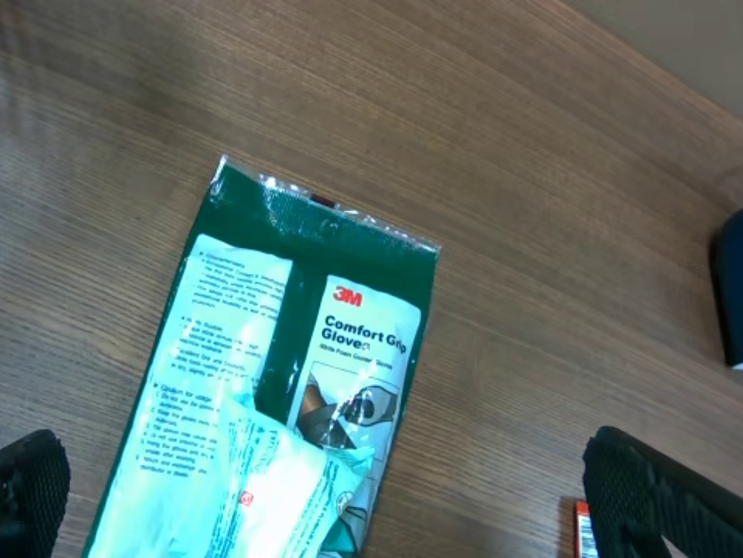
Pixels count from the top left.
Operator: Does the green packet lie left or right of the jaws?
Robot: left
